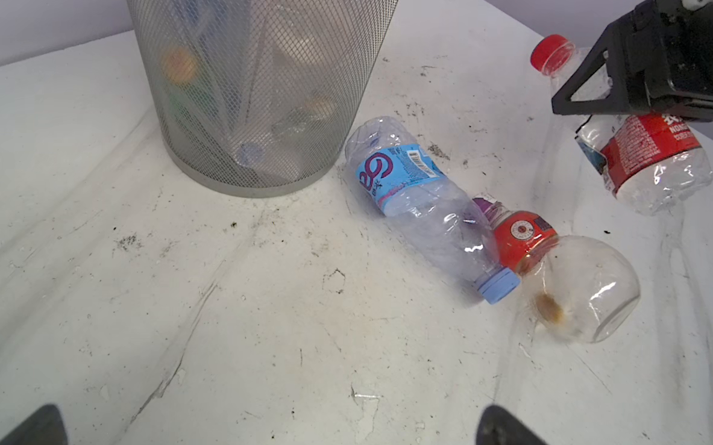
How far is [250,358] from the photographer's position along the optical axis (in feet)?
1.05

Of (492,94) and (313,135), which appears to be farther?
(492,94)

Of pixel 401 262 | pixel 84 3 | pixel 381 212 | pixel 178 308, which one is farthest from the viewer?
pixel 84 3

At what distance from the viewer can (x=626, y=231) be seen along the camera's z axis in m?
0.50

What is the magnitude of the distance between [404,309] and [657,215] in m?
0.33

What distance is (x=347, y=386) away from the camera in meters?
0.33

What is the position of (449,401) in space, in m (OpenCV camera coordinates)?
(0.068, 0.130, 0.347)

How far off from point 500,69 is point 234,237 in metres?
0.47

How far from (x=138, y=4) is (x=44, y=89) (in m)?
0.26

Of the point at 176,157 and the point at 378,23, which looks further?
the point at 176,157

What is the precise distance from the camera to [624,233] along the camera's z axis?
0.50m

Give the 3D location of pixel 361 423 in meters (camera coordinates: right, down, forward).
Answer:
(0.000, 0.139, 0.319)

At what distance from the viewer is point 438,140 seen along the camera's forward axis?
1.706 feet

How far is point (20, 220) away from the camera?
32.7 centimetres

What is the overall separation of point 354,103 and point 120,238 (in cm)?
25.0

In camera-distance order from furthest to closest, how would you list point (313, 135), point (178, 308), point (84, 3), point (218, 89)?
point (84, 3) > point (313, 135) > point (178, 308) > point (218, 89)

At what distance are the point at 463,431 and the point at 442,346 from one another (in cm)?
6.0

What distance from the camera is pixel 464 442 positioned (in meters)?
0.33

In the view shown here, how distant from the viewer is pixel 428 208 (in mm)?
386

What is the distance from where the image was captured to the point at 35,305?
0.29 metres

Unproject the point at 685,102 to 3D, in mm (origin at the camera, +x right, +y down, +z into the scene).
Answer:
(212, -76, 316)

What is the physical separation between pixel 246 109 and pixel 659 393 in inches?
15.88

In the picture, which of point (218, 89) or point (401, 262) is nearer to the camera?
point (218, 89)
